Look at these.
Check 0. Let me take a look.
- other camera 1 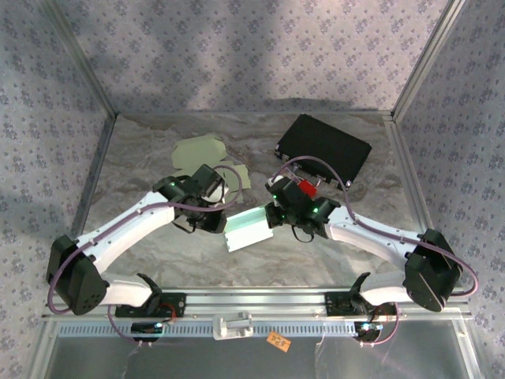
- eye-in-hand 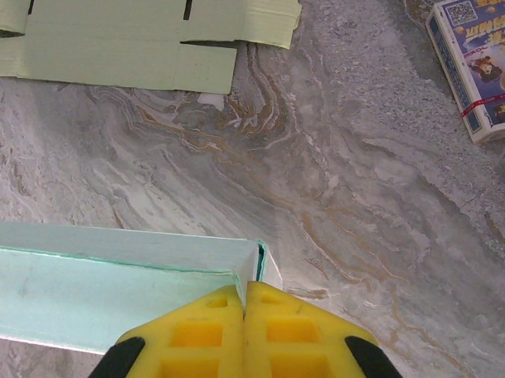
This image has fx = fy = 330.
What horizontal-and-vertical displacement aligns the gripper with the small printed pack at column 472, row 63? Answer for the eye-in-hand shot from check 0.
Right: 5.3 inches, up: 2.1 inches.
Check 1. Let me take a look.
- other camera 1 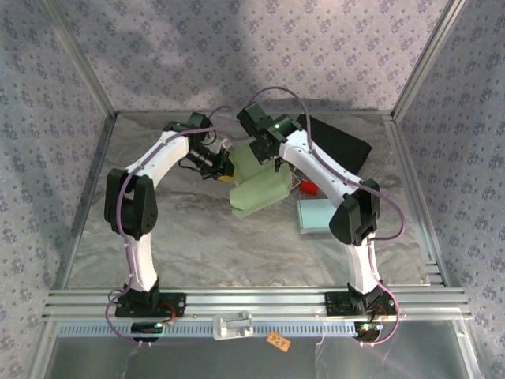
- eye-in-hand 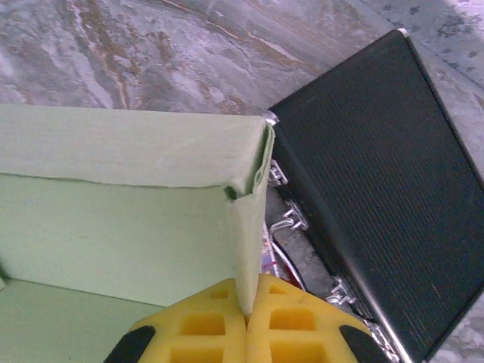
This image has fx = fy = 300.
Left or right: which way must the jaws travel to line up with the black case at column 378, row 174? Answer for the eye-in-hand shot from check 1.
Right.
